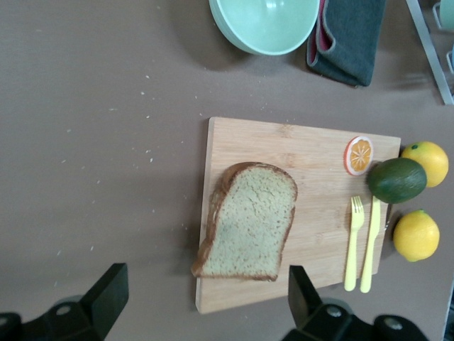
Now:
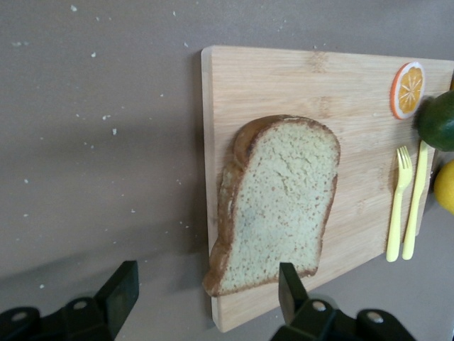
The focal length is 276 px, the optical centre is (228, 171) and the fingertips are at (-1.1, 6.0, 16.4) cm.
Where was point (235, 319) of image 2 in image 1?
[211, 304]
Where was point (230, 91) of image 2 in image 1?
[224, 144]
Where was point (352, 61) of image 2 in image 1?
[312, 132]
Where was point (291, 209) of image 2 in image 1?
[258, 225]
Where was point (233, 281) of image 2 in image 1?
[211, 269]
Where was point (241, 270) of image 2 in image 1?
[218, 262]
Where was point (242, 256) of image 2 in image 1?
[220, 251]
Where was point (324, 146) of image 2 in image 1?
[285, 186]
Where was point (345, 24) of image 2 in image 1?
[310, 107]
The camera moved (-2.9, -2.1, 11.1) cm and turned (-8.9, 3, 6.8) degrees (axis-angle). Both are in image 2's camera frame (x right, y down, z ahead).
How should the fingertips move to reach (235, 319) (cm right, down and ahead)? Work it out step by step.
Same point in image 1: (211, 304)
Lens distortion: small
With the camera's turn undone = (211, 304) rotated by (8.9, -3, -6.8) degrees = (210, 257)
Parallax in y = 257 − 319 = -62 px
Pixels from centre = 257 − 171 = 86 px
Depth = (focal length × move down − pixels from centre × move ahead) / parallax = (276 × (-2.1) − 86 × 11.1) / (-62) = (-579.6 − 954.6) / (-62) = -1534.2 / (-62) = 24.7 cm
Right of the camera = (x − centre x) × depth / focal length = (235 − 228) × 24.7 / 276 = 0.6 cm
Down from the camera = (y − centre y) × depth / focal length = (319 − 171) × 24.7 / 276 = 13.2 cm
From the fingertips = (right, down, depth) − fingertips = (0.6, 13.2, 24.7) − (-1.1, 6.0, 16.4) = (1.7, 7.2, 8.3) cm
If I closed now, would that point be between the fingertips? no
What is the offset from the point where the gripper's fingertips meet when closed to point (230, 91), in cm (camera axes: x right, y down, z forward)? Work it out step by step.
Same point in image 1: (224, 144)
Lens distortion: small
With the camera's turn undone = (224, 144) rotated by (8.9, -3, -6.8) degrees = (203, 101)
Parallax in x = 203 − 230 = -27 px
Pixels from centre = 203 − 228 = -25 px
Depth = (focal length × move right − pixels from centre × move ahead) / parallax = (276 × (-2.9) − (-25) × 11.1) / (-27) = (-800.4 − (-277.5)) / (-27) = -522.9 / (-27) = 19.4 cm
Right of the camera = (x − centre x) × depth / focal length = (230 − 228) × 19.4 / 276 = 0.1 cm
Down from the camera = (y − centre y) × depth / focal length = (91 − 171) × 19.4 / 276 = -5.6 cm
From the fingertips = (right, down, depth) − fingertips = (0.1, -5.6, 19.4) − (-1.1, 6.0, 16.4) = (1.2, -11.6, 3.0) cm
If I closed now, would that point be between the fingertips? no
